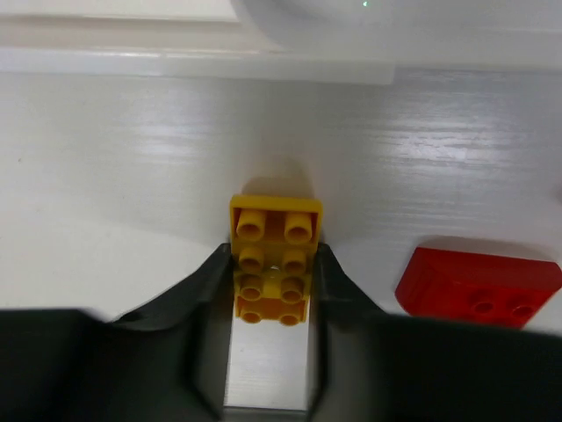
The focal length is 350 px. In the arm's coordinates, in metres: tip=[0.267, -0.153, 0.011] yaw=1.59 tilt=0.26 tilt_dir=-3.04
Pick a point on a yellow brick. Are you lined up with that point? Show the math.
Yellow brick: at (274, 255)
Going straight down, the gripper lands at: (267, 252)
Gap right in the picture ≈ 0.003 m
Gap up in the picture ≈ 0.011 m
Picture right, in the arm's axes = (cos(yaw), sin(yaw)) = (cos(1.59), sin(1.59)) = (-0.019, 1.000)
Picture up, in the arm's axes = (-sin(yaw), cos(yaw)) = (-1.000, -0.019)
Move = gap right × picture right + gap up × picture up = 0.003 × (-0.019, 1.000) + 0.011 × (-1.000, -0.019) = (-0.011, 0.003) m
Target = tip + move = (0.267, -0.153) + (-0.011, 0.003) = (0.256, -0.150) m
Distance to move = √((-0.011)² + 0.003²) = 0.011 m
Lined up (within 0.02 m)? 0.011 < 0.02, so yes
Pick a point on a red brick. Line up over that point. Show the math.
Red brick: at (479, 285)
Going straight down, the gripper lands at: (267, 252)
Gap right in the picture ≈ 0.084 m
Gap up in the picture ≈ 0.000 m
Picture right, in the arm's axes = (cos(yaw), sin(yaw)) = (cos(1.59), sin(1.59)) = (-0.019, 1.000)
Picture up, in the arm's axes = (-sin(yaw), cos(yaw)) = (-1.000, -0.019)
Move = gap right × picture right + gap up × picture up = 0.084 × (-0.019, 1.000) + 0.000 × (-1.000, -0.019) = (-0.002, 0.084) m
Target = tip + move = (0.267, -0.153) + (-0.002, 0.084) = (0.265, -0.069) m
Distance to move = √((-0.002)² + 0.084²) = 0.084 m
Lined up already (within 0.02 m)? 0.084 ≥ 0.02, so no
